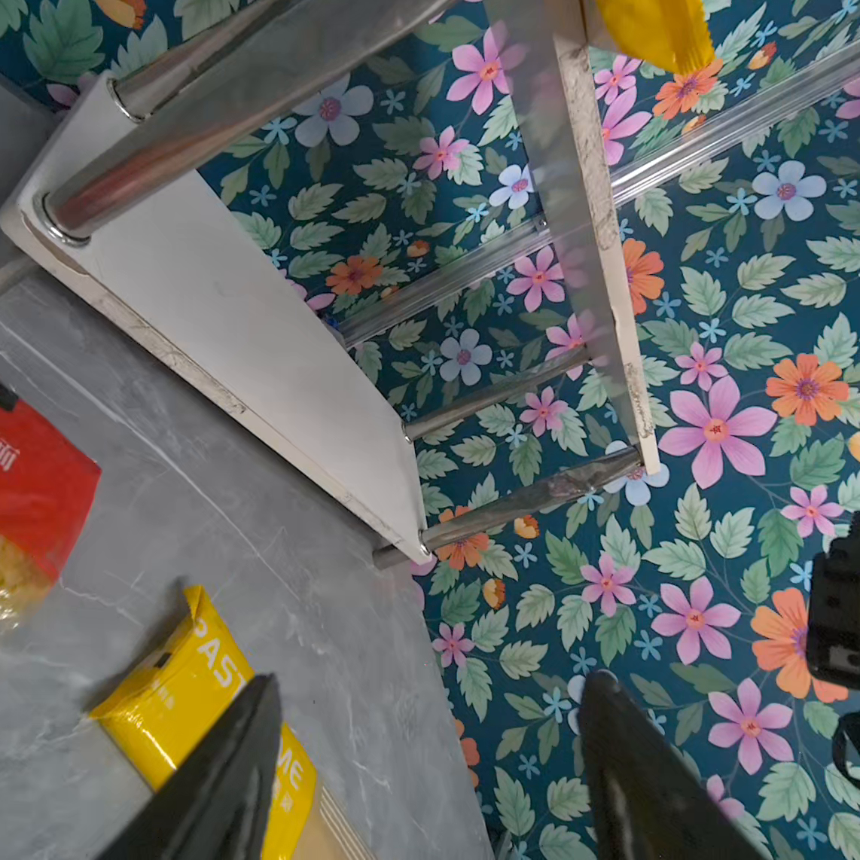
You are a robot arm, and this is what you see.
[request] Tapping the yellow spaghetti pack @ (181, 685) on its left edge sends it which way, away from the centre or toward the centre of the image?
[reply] Toward the centre.
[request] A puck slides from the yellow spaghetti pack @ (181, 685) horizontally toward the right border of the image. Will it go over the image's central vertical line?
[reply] Yes.
